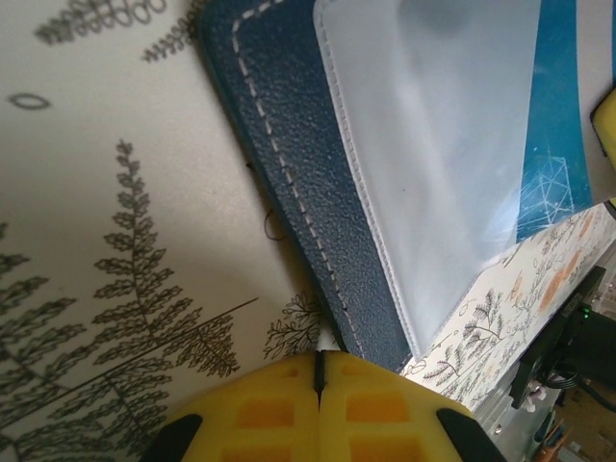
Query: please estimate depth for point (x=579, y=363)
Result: 0.349 m.
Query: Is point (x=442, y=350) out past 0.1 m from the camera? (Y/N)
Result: Y.
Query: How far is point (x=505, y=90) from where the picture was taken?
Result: 0.087 m.
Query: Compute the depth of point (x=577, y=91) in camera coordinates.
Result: 0.094 m.
